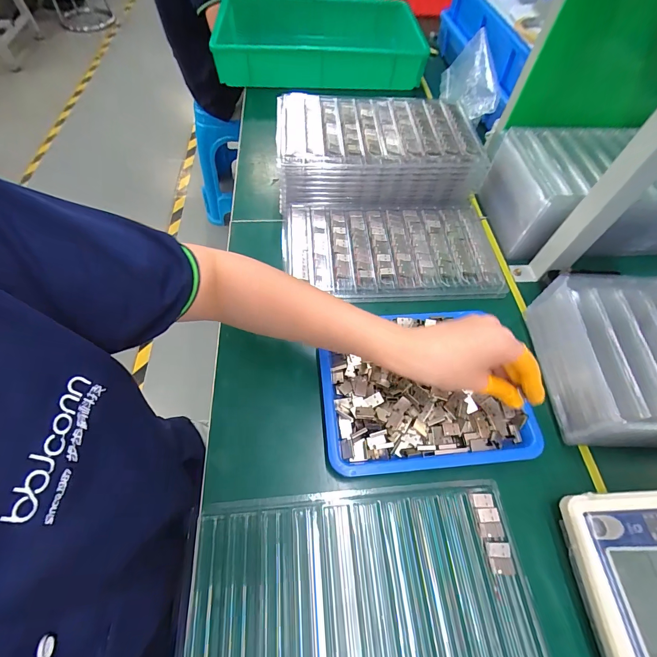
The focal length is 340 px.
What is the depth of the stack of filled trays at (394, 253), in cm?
48.6
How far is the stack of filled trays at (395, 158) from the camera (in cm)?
52.5
